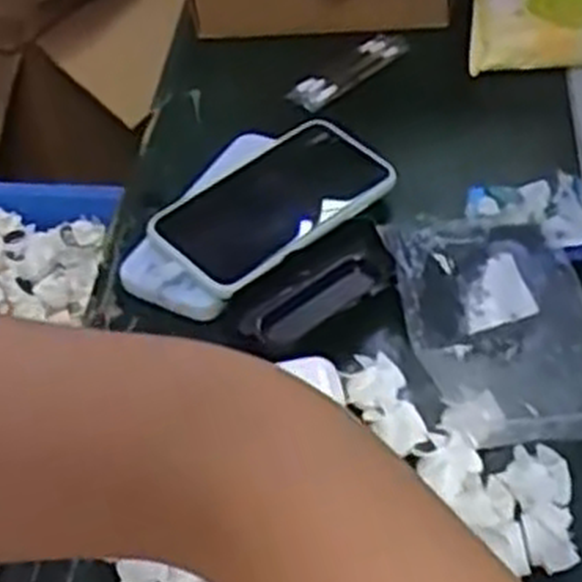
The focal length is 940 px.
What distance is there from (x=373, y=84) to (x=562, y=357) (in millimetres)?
279

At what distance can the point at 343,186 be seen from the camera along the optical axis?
1.952 feet

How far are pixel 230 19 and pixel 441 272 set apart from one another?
33.7 centimetres

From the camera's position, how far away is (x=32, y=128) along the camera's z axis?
4.747 feet

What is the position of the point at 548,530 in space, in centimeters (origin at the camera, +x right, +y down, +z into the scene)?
(12.1, 11.3, 44.5)

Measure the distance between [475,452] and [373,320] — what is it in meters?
0.10

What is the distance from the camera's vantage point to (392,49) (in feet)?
2.41

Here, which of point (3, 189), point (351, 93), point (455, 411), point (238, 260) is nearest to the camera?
point (455, 411)

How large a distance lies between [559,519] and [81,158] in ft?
3.86

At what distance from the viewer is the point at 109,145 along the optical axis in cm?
147.4

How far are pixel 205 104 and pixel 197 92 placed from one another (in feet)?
0.04

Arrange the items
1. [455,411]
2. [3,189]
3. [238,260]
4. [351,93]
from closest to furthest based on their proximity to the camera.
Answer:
[455,411]
[238,260]
[351,93]
[3,189]

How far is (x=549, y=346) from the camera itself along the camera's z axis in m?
0.53

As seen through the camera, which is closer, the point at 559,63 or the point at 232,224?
the point at 232,224

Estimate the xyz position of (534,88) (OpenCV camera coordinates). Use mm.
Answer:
(179, -149, 702)

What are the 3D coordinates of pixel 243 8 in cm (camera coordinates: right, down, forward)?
(-3.8, -22.6, 75.9)

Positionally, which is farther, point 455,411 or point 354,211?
point 354,211

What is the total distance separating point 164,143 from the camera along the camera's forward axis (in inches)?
27.03

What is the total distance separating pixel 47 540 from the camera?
242 mm

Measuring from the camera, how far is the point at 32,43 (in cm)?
137.5

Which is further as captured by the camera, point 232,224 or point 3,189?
point 3,189

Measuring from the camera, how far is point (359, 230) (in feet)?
1.89

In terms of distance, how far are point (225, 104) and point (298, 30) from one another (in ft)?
0.36
